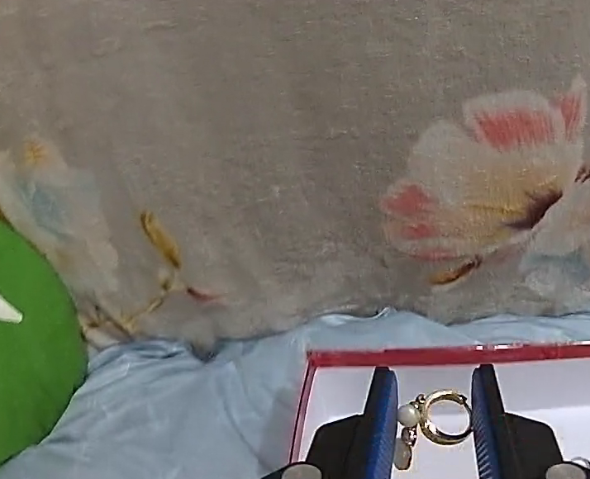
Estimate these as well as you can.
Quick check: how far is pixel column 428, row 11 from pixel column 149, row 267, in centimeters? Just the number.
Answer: 36.4
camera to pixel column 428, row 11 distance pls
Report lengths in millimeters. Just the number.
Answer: 319
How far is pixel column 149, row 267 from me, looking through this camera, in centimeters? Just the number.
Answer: 52.0
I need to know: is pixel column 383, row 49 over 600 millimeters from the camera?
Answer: No.
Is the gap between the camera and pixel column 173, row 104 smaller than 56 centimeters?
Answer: Yes.
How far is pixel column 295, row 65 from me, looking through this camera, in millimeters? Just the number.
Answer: 364
